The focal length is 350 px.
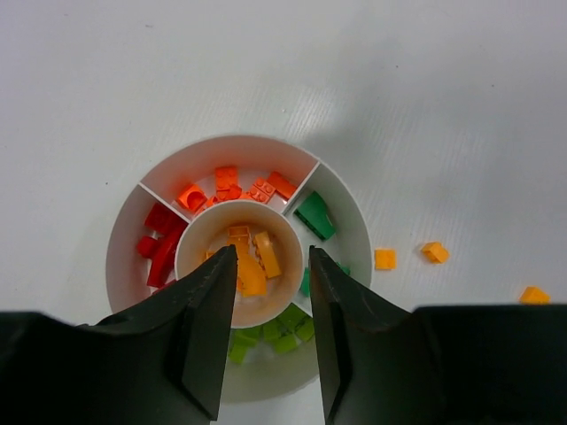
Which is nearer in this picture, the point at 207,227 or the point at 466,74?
the point at 207,227

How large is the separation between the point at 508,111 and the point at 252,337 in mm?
307

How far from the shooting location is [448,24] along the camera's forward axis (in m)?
0.331

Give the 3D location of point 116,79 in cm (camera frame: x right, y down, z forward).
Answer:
(-14.5, -11.4, 29.4)

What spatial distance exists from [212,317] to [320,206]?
0.158m

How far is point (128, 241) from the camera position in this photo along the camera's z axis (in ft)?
0.682

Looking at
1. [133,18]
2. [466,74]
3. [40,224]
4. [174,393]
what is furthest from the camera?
[466,74]

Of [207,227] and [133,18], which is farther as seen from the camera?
[133,18]

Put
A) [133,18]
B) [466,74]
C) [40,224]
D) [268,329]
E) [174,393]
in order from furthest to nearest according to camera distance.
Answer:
[466,74] > [133,18] > [40,224] > [268,329] > [174,393]

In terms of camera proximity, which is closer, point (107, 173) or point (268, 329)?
point (268, 329)

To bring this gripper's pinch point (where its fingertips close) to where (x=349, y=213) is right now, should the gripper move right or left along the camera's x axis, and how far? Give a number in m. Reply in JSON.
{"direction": "right", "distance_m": 0.046}

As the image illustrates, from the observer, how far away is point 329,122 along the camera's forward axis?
305 millimetres

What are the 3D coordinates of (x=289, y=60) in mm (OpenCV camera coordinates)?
(2, -137, 310)

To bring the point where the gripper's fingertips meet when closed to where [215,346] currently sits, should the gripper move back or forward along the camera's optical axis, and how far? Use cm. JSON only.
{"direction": "back", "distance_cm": 4.3}

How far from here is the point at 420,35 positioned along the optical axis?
326mm

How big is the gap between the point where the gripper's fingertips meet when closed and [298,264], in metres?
0.030

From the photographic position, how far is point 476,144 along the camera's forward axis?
0.314 meters

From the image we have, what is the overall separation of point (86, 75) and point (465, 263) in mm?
362

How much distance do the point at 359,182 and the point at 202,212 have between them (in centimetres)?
16.9

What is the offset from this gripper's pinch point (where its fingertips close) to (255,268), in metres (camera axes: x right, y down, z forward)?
(-0.014, 0.019, 0.083)

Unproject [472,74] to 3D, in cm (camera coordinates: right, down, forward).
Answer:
(17.5, -13.0, 32.5)

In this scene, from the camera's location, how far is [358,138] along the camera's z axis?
1.001ft

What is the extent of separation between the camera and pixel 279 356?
241 millimetres

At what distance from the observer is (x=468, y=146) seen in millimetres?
313

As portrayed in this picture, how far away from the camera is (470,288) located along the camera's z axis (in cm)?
29.4

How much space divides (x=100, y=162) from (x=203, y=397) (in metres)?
0.249

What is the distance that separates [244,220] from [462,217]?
19.8 centimetres
